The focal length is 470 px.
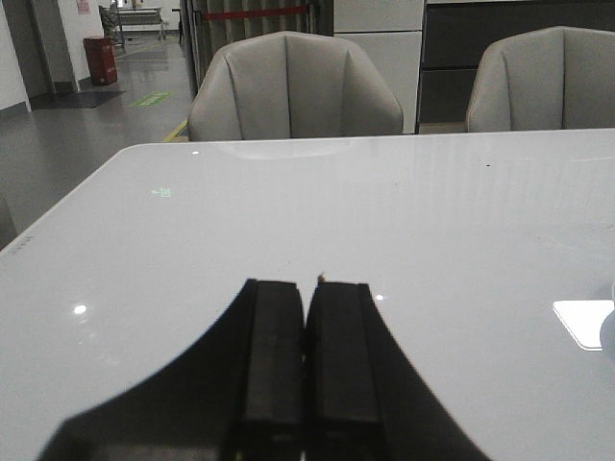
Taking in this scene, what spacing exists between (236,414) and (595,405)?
32.7 cm

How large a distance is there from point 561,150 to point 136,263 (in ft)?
2.233

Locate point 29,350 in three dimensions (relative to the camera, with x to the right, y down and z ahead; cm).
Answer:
(-22.1, 11.2, 37.7)

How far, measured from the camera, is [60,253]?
0.521 meters

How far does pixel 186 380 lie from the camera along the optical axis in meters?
0.076

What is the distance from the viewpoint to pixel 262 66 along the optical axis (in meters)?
1.116

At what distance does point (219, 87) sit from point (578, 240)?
80.0 cm

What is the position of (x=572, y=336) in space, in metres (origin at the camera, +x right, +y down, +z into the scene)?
(0.207, 0.100, 0.373)

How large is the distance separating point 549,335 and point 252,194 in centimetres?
40.6

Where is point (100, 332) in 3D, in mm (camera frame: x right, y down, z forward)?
(-173, 103, 394)

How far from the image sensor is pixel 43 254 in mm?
518

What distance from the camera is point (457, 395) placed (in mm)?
323

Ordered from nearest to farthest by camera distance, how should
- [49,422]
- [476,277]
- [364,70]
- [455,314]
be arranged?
[49,422]
[455,314]
[476,277]
[364,70]

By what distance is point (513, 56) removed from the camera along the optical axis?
1.026 metres

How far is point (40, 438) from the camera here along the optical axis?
0.986ft

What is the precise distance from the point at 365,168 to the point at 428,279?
31.5 centimetres

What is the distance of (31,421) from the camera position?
1.028 feet

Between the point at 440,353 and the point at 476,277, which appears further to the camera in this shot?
the point at 476,277

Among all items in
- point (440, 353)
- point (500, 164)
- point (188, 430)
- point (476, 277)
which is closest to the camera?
point (188, 430)

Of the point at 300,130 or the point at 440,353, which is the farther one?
the point at 300,130

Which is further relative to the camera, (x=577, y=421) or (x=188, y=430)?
(x=577, y=421)

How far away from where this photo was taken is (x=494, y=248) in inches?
19.69

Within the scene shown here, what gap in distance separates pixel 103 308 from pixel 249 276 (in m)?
0.133
